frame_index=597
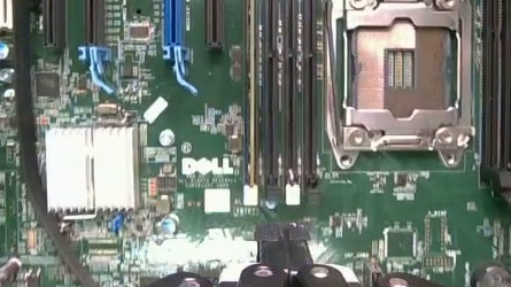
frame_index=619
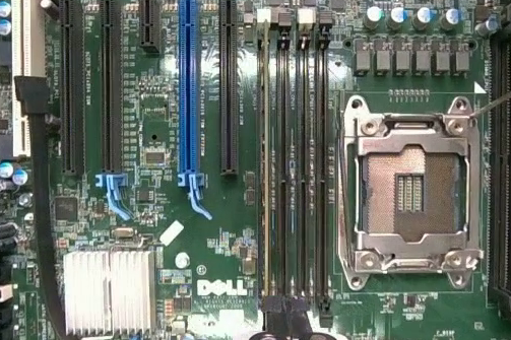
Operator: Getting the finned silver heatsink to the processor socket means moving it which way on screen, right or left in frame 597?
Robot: right
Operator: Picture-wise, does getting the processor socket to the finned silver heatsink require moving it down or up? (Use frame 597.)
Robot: down
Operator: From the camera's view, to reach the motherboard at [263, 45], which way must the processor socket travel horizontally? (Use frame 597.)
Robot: left
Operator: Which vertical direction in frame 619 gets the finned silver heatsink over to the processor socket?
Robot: up
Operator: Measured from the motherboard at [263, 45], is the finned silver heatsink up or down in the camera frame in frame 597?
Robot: down
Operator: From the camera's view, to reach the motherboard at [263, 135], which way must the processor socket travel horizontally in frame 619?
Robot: left
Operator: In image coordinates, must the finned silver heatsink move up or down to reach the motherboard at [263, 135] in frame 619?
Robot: up
